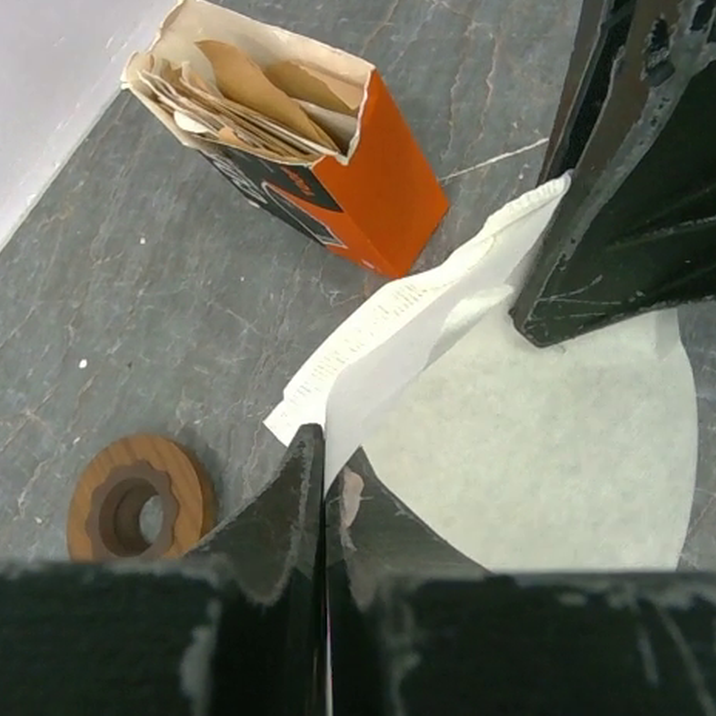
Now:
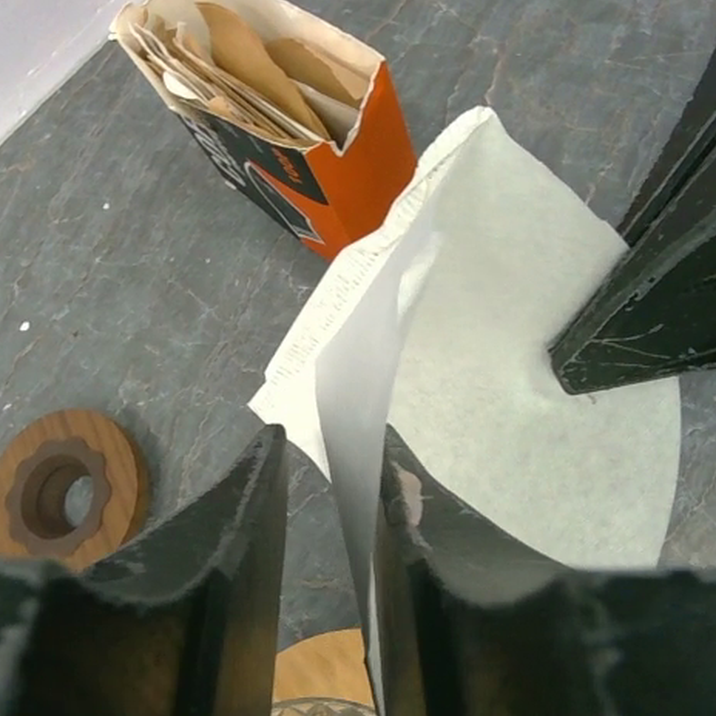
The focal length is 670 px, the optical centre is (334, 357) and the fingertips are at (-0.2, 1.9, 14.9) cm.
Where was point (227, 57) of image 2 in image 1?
[232, 87]
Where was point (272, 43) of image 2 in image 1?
[270, 68]
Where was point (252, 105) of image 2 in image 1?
[260, 129]
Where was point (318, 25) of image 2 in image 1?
[310, 44]
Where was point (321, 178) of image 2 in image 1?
[331, 187]
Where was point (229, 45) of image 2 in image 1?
[231, 76]
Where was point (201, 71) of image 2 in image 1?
[209, 105]
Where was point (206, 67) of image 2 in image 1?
[212, 99]
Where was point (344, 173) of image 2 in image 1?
[352, 180]
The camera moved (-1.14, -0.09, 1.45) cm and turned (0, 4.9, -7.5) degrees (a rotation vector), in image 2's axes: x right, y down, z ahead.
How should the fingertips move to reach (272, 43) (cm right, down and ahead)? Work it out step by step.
Match in image 1: (270, 68)
Lens distortion: small
With the camera's turn undone = (270, 68) rotated by (0, -4.9, 7.5) degrees = (251, 56)
Disparity in x = 251 - 272 = -21 px
Pixels from centre = 251 - 334 = -83 px
Depth = (focal length * move right - pixels from centre * move ahead) / disparity = (670 * (-1.14) - (-83) * 1.45) / (-21) = (-763.8 - (-120.35)) / (-21) = -643.45 / (-21) = 30.6 cm
Right of the camera = (x - centre x) * depth / focal length = (272 - 334) * 30.6 / 670 = -2.8 cm
Down from the camera = (y - centre y) * depth / focal length = (43 - 357) * 30.6 / 670 = -14.3 cm
Offset = (right, down, depth) - fingertips = (-2.8, -14.3, 30.6) - (-0.2, 1.9, 14.9) = (-2.6, -16.2, 15.7) cm
Between the fingers? no
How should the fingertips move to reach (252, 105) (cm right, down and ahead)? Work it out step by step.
Match in image 1: (260, 129)
Lens distortion: small
With the camera's turn undone = (260, 129) rotated by (0, -4.9, 7.5) degrees = (232, 115)
Disparity in x = 232 - 252 = -20 px
Pixels from centre = 232 - 334 = -102 px
Depth = (focal length * move right - pixels from centre * move ahead) / disparity = (670 * (-1.14) - (-102) * 1.45) / (-20) = (-763.8 - (-147.9)) / (-20) = -615.9 / (-20) = 30.8 cm
Right of the camera = (x - centre x) * depth / focal length = (252 - 334) * 30.8 / 670 = -3.8 cm
Down from the camera = (y - centre y) * depth / focal length = (105 - 357) * 30.8 / 670 = -11.6 cm
Offset = (right, down, depth) - fingertips = (-3.8, -11.6, 30.8) - (-0.2, 1.9, 14.9) = (-3.6, -13.5, 15.9) cm
Between the fingers? no
